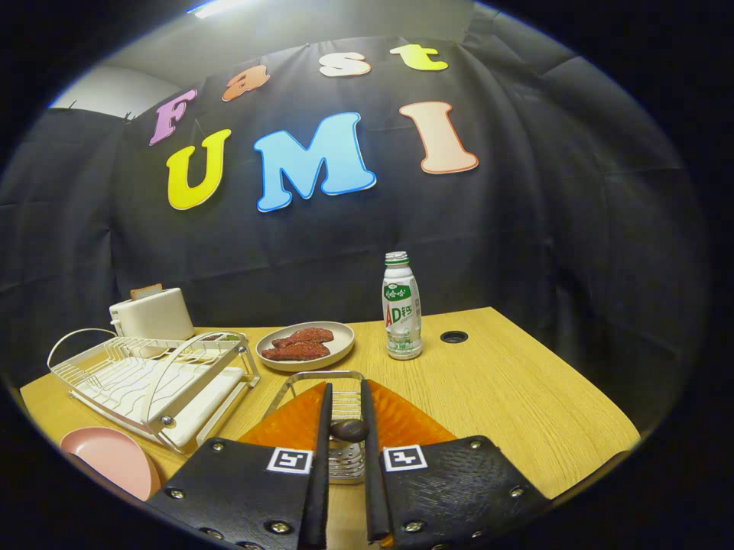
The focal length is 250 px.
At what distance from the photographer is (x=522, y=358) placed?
1.014ft

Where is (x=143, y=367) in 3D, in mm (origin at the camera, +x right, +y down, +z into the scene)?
(-454, 214, 321)

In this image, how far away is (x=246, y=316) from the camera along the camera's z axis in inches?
26.46

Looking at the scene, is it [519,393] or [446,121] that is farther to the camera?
[446,121]

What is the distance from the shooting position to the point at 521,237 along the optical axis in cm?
58.4

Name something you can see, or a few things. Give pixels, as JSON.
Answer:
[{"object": "rack", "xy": [154, 378]}, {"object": "dark spoon", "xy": [349, 430]}]

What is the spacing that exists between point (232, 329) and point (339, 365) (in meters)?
0.425

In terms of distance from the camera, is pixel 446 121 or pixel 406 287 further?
pixel 446 121

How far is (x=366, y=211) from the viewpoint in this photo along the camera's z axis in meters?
0.615

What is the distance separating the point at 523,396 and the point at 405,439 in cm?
25.1

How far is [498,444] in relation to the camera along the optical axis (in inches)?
6.30

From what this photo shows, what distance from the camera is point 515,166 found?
1.836ft

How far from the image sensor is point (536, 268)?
0.588m

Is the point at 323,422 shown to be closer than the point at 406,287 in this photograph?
Yes

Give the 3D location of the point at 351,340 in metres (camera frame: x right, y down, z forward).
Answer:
(-0.027, 0.134, 0.436)

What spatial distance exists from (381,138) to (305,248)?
1.332 feet

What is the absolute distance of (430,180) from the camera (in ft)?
1.941

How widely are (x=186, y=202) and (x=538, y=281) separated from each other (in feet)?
3.704
